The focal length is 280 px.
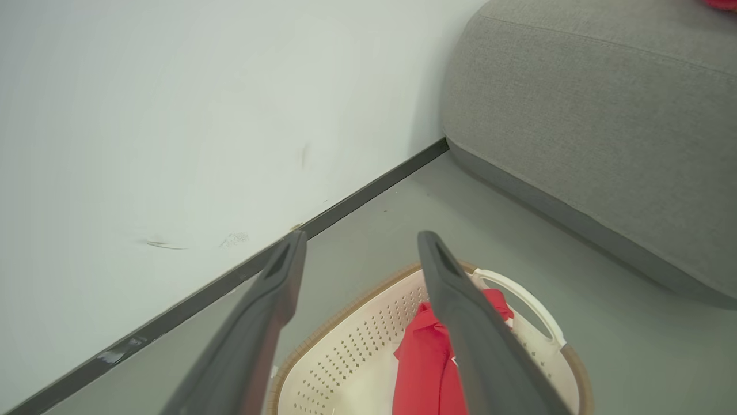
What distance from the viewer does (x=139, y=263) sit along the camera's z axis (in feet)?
1.37

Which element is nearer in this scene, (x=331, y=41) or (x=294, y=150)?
(x=331, y=41)

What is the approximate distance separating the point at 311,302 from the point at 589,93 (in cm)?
52.0

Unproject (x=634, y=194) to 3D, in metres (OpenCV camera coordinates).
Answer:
(0.339, -0.006, 0.349)

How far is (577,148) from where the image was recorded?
38.0cm

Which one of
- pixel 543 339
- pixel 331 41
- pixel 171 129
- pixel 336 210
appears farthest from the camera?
pixel 336 210

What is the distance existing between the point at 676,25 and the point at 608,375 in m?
0.45

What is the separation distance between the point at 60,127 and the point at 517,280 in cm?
65.5

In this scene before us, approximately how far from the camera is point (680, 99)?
27.7 cm

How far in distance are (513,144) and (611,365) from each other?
0.35 metres

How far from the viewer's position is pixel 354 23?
40.2cm

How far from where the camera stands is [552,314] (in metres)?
0.44

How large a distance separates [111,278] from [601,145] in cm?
70.6

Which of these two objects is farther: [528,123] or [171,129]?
[528,123]

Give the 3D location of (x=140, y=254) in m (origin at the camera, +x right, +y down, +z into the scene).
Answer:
(-0.341, 0.082, 0.411)

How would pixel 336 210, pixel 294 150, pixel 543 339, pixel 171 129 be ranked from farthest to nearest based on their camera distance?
pixel 336 210
pixel 294 150
pixel 171 129
pixel 543 339

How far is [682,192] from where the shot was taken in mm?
304

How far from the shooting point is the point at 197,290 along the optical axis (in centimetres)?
51.5

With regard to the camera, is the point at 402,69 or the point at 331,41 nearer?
the point at 331,41

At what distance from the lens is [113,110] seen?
0.981 ft

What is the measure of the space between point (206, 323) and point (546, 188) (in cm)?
63.6

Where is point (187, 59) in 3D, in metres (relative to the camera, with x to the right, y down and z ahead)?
(-0.206, -0.159, 0.313)

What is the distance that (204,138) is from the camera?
37.3 centimetres
